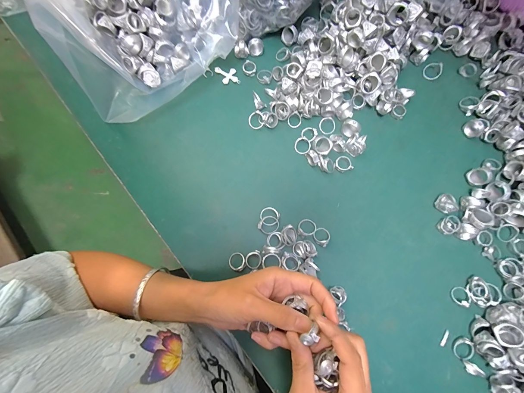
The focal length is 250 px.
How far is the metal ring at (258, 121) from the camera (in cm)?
37.1
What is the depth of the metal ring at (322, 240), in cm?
33.7
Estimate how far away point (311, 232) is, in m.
0.33
